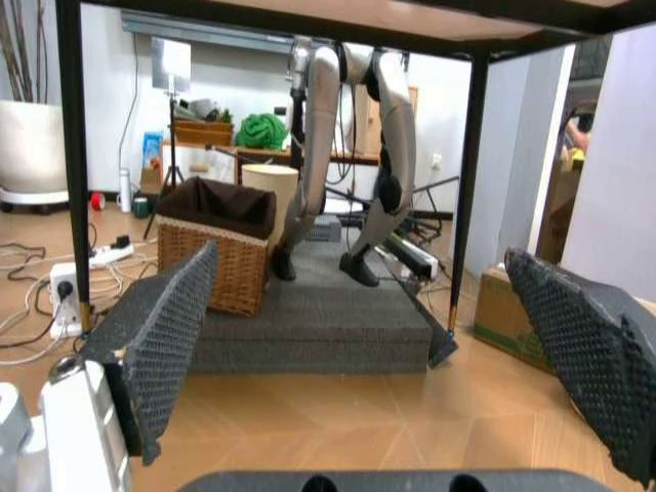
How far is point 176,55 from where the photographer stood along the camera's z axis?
6.149 ft

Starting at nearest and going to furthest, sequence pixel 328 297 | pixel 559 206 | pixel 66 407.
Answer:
pixel 66 407
pixel 328 297
pixel 559 206

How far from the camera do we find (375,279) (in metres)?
1.267

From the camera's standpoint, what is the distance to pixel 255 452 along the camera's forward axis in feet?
2.441

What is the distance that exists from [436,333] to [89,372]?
3.796 ft

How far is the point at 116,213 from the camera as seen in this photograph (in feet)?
7.274

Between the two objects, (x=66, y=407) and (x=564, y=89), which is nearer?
(x=66, y=407)

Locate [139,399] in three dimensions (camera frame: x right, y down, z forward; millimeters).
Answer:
(-41, 25, 72)

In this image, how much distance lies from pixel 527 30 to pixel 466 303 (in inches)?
36.61

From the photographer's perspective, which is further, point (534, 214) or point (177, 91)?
point (177, 91)

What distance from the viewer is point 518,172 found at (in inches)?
57.77

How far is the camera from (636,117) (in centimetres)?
101.6

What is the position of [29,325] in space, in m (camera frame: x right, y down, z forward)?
(-0.957, 0.185, 1.059)

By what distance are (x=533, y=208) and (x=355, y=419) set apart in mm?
957

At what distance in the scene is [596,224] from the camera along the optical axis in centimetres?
113.9

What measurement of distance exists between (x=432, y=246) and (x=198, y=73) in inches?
74.82

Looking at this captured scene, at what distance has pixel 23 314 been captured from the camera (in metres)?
1.107

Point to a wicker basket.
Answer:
(218,244)
